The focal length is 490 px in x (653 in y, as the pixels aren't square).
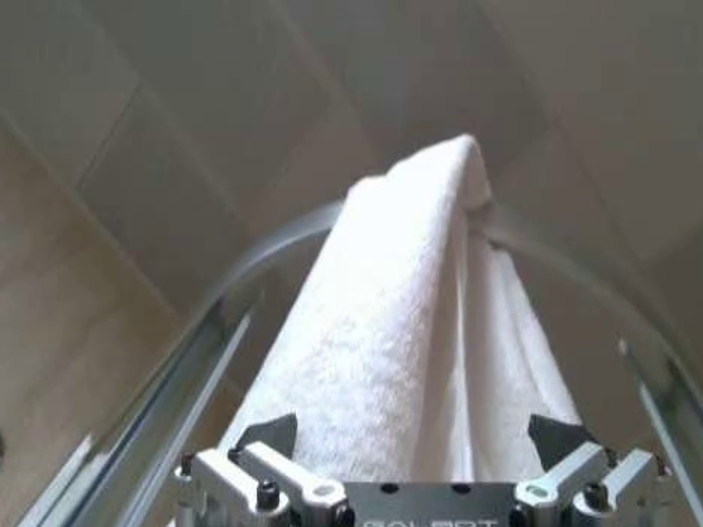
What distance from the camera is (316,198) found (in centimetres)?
104.6

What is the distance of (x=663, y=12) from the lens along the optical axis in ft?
2.726

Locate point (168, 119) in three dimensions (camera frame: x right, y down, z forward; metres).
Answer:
(-0.381, -0.228, 1.066)

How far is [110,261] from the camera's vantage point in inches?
46.42

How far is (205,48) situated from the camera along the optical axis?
1001mm

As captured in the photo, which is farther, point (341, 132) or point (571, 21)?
point (341, 132)

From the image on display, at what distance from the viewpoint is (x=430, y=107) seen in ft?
3.144

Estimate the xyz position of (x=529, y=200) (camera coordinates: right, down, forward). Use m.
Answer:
(0.364, -0.097, 0.977)

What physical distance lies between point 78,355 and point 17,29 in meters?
0.518

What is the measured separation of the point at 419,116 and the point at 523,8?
0.239 metres

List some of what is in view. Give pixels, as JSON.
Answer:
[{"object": "shower rail", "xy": [129, 412]}]

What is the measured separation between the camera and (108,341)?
1.083 metres

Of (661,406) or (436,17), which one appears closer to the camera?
(661,406)

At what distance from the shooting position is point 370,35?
0.935 metres

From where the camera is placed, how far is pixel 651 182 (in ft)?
3.034

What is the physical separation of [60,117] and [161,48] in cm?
27.6

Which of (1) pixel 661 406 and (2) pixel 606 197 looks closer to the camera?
(1) pixel 661 406

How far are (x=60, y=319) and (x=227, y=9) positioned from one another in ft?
1.869
